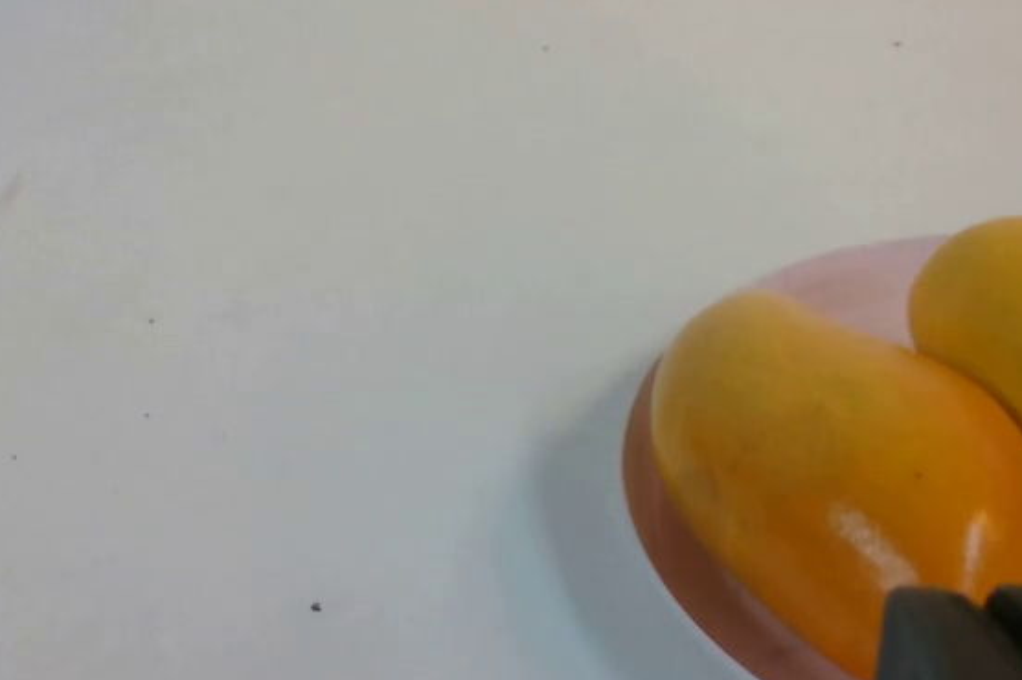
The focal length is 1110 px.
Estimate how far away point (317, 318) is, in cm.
38.0
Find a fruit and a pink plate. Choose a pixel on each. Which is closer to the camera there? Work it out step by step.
Fruit: at (842, 467), depth ~ 22.2 cm
Pink plate: at (859, 287), depth ~ 33.3 cm
Depths: 22.2 < 33.3
Closer to the camera: fruit
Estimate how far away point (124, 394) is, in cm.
36.3
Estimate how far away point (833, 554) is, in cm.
21.8
